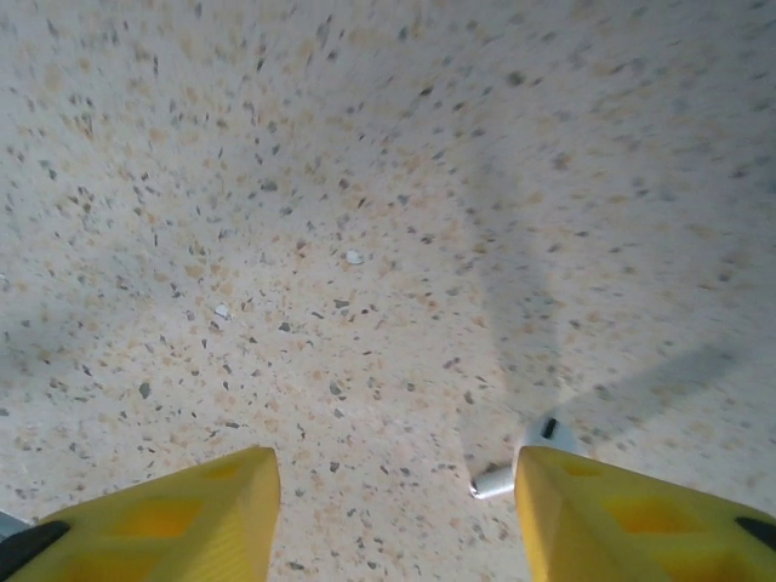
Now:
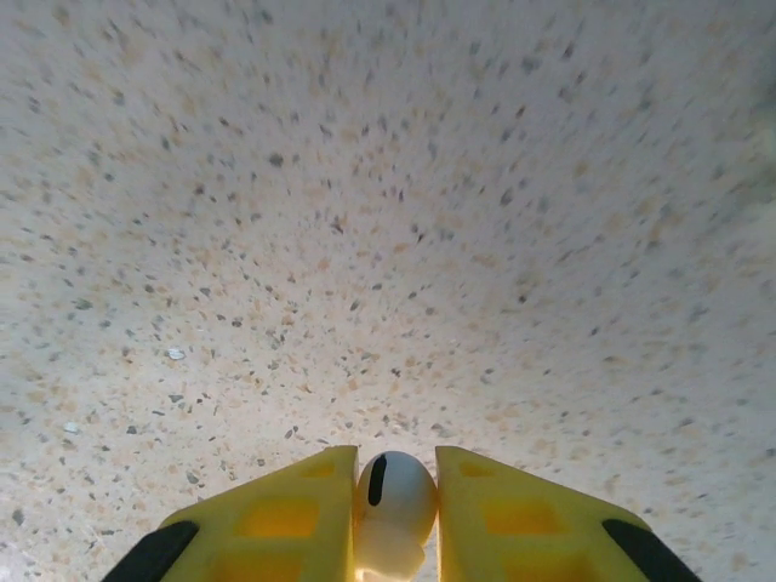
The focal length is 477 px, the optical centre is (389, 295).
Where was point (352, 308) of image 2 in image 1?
[550, 250]
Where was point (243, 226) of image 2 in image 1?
[461, 139]
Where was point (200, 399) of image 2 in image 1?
[366, 310]
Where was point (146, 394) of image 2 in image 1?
[310, 293]
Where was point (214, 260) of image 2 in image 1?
[421, 168]
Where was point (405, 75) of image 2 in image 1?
[678, 18]
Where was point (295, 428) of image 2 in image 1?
[456, 360]
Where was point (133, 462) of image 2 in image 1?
[278, 360]
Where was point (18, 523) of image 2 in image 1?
[144, 396]
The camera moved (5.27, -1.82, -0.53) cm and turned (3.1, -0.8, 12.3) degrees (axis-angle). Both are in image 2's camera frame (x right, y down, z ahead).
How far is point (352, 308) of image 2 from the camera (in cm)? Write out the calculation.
Match in image 1: (550, 250)
Lens distortion: small
Without the rotation = (550, 250) rotated by (-3.1, 0.8, -12.3) degrees = (546, 242)
Shift in x = 546 − 352 = 194 px
Pixels from centre = 546 − 389 = 157 px
Depth = (focal length × move right − pixels from centre × move ahead) ÷ shift = (477 × 5.27 − 157 × (-0.53)) ÷ 194 = (2513.79 − (-83.21)) ÷ 194 = 2597 ÷ 194 = 13.4 cm
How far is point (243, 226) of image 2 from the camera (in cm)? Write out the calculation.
Match in image 1: (461, 139)
Lens distortion: small
Without the rotation = (461, 139) rotated by (-3.1, 0.8, -12.3) degrees = (435, 154)
Shift in x = 435 − 243 = 192 px
Pixels from centre = 435 − 389 = 46 px
Depth = (focal length × move right − pixels from centre × move ahead) ÷ shift = (477 × 5.27 − 46 × (-0.53)) ÷ 192 = (2513.79 − (-24.38)) ÷ 192 = 2538.17 ÷ 192 = 13.2 cm
